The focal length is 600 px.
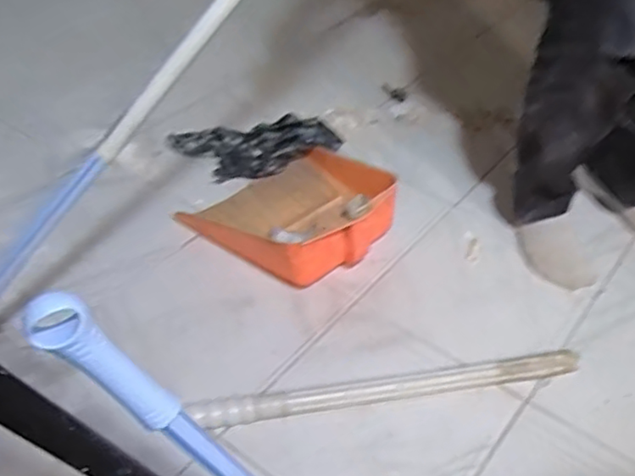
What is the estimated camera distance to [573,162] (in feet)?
2.845

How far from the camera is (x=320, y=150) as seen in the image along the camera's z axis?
46.29 inches

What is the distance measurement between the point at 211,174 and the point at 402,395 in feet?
1.914

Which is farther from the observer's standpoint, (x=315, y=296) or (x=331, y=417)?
(x=315, y=296)

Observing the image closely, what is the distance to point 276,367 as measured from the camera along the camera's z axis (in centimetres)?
88.3

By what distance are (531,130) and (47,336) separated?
73.8 centimetres

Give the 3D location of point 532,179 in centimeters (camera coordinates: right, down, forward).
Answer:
(33.6, -9.0, 91.7)

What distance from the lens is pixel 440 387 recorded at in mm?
808

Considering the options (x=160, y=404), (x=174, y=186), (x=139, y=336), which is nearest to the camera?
(x=160, y=404)

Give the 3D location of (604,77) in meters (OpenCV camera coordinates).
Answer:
(0.348, -0.191, 0.719)

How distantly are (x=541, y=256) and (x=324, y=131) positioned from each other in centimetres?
47.2

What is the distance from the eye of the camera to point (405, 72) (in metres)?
1.463

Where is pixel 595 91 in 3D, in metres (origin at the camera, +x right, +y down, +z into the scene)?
(0.347, -0.180, 0.739)

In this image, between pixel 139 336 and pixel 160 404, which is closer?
pixel 160 404

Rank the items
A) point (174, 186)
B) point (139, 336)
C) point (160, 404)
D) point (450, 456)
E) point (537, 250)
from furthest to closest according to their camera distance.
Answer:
1. point (174, 186)
2. point (537, 250)
3. point (139, 336)
4. point (450, 456)
5. point (160, 404)

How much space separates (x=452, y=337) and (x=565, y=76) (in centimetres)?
39.8

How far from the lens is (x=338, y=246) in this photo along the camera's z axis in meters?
0.929

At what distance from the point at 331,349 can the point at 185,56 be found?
0.436 m

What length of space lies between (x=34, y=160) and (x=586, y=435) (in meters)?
1.163

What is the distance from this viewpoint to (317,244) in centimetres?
91.0

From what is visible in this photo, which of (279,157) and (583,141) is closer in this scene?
(583,141)

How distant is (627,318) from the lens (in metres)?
0.909

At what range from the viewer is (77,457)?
311 millimetres
